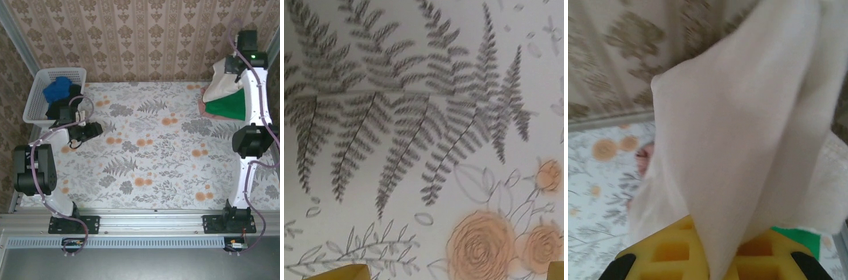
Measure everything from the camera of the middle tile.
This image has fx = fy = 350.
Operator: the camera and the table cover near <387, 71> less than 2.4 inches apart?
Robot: no
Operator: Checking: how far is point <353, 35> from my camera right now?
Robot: approx. 14.2 centimeters
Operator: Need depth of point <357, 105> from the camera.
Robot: approx. 14.1 centimeters
